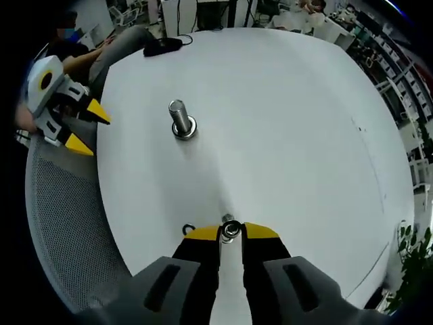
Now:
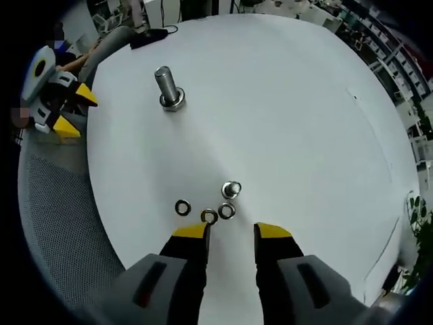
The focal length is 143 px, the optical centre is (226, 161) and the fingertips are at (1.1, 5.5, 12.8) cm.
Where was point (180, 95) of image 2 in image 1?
[193, 125]
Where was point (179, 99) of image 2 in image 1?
[191, 131]
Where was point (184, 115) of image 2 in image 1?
[195, 145]
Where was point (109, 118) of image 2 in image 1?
[120, 130]
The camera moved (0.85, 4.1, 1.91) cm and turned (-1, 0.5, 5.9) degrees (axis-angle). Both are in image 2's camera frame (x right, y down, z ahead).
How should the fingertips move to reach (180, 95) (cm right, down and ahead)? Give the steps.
Match in image 1: (193, 125)
Lens distortion: too large to triangulate
Estimated depth ~ 17.2 cm
Right of the camera ~ -6.2 cm
Down from the camera ~ -9.0 cm
From the fingertips = (right, down, depth) - fingertips = (-6.2, -9.0, 17.2) - (1.1, 5.5, 12.8) = (-7.3, -14.5, 4.4) cm
Would closing now pinch that exact spot? no
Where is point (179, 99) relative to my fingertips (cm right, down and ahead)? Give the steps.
Match in image 1: (191, 131)
Lens distortion: too large to triangulate
Estimated depth ~ 17.0 cm
Right of the camera ~ -6.2 cm
Down from the camera ~ -8.2 cm
From the fingertips = (right, down, depth) - fingertips = (-6.2, -8.2, 17.0) - (1.1, 5.5, 12.8) = (-7.3, -13.7, 4.2) cm
Would closing now pinch that exact spot? no
